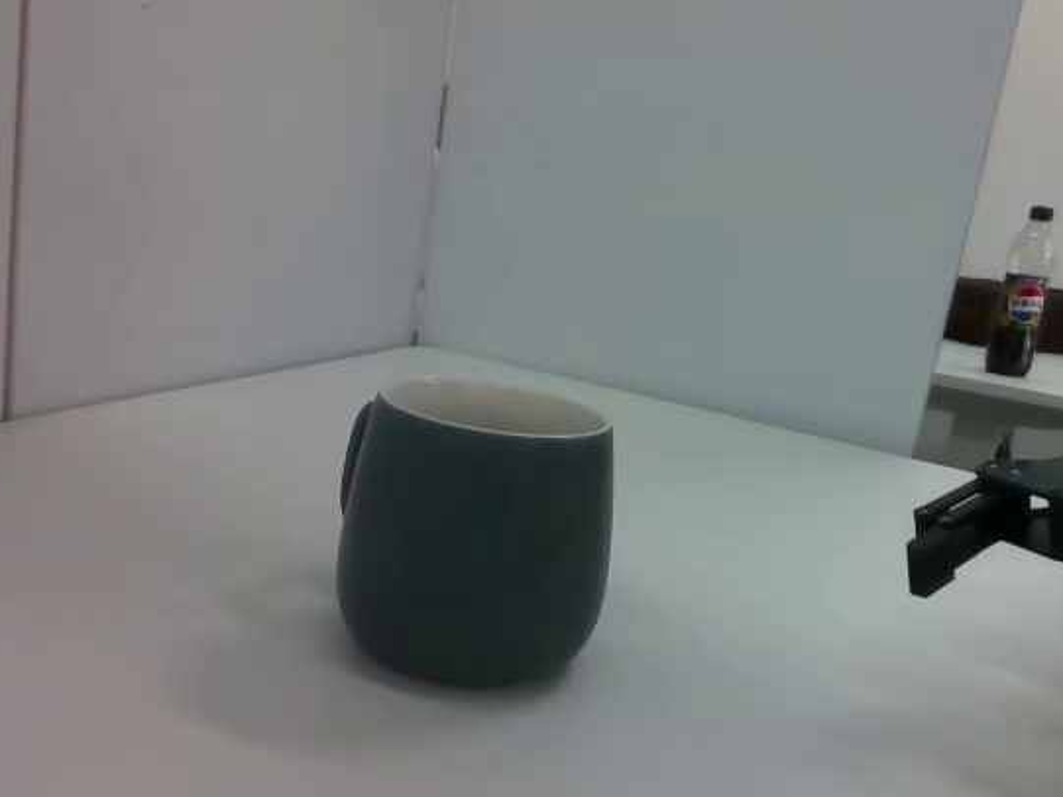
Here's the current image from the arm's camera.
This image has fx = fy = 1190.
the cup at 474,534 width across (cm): 9.1
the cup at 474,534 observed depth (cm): 37.7
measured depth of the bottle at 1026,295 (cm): 167.1
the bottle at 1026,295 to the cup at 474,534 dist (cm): 146.6
